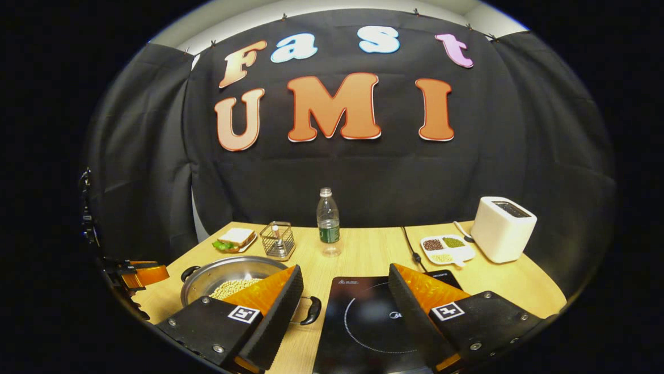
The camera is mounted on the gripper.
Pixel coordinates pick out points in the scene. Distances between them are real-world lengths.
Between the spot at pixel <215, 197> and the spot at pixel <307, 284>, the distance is 29.8 inches.
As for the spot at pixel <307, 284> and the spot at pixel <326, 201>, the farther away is the spot at pixel <326, 201>.
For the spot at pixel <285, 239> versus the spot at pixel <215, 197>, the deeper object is the spot at pixel <215, 197>.
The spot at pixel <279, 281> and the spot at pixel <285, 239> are 17.5 inches apart.
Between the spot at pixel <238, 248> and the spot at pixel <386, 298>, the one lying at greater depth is the spot at pixel <238, 248>.
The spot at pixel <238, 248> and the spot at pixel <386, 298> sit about 18.6 inches from each other.
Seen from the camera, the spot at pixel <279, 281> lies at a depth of 4.6 inches.
